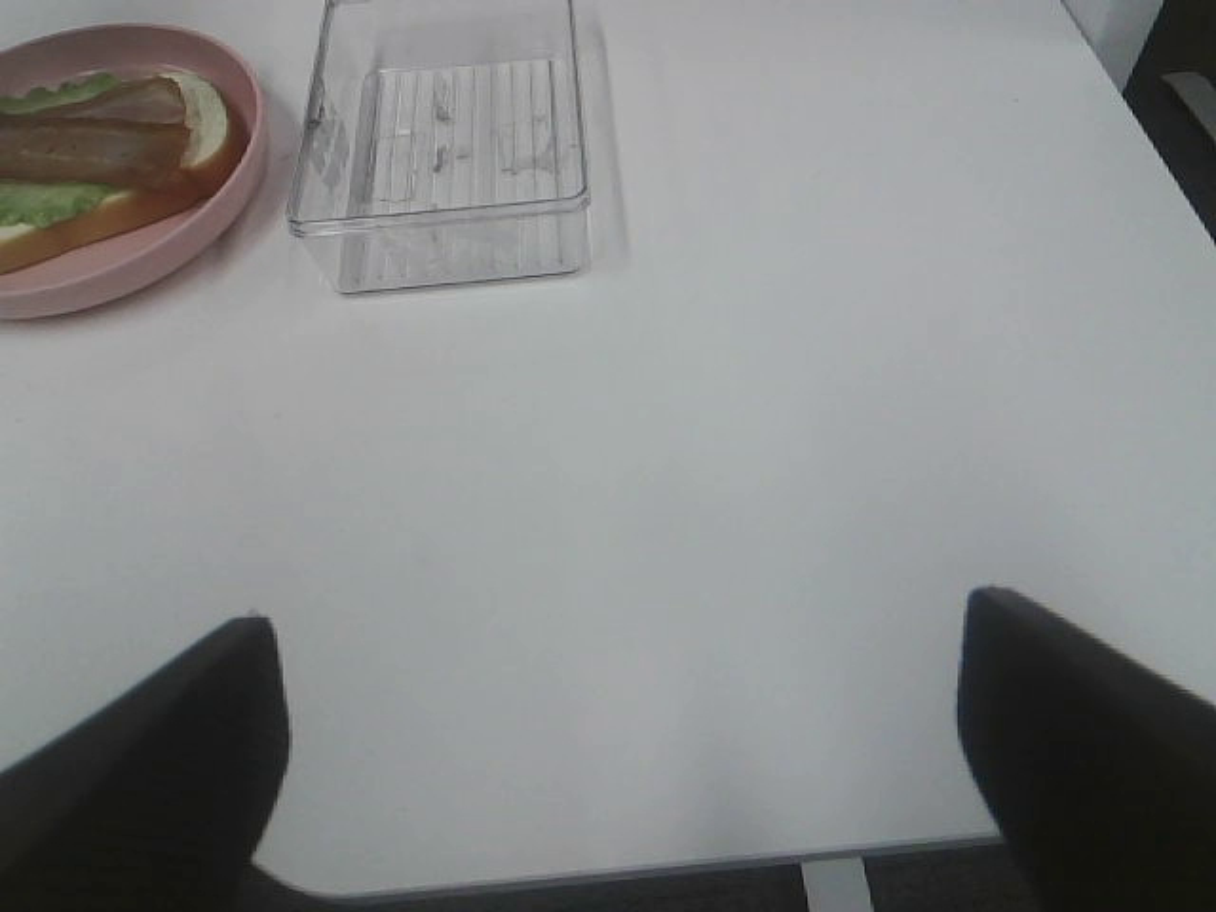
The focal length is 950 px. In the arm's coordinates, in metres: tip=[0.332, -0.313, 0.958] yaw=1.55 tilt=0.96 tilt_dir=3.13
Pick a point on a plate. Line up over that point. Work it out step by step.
Plate: at (86, 276)
Going straight down, the gripper lands: below the image
Error right in the image ≈ -0.227 m
Error up in the image ≈ 0.255 m
Image right, in the arm's axes = (cos(yaw), sin(yaw)) = (cos(1.55), sin(1.55)) = (0.021, 1.000)
Image up, in the arm's axes = (-sin(yaw), cos(yaw)) = (-1.000, 0.021)
Move = error right × image right + error up × image up = -0.227 × (0.021, 1.000) + 0.255 × (-1.000, 0.021) = (-0.260, -0.222) m
Goal = tip + move = (0.332, -0.313) + (-0.260, -0.222) = (0.072, -0.535) m
Length of the move = √((-0.260)² + (-0.222)²) = 0.342 m
Lined up before the move (within 0.02 m)? 0.342 ≥ 0.02, so no
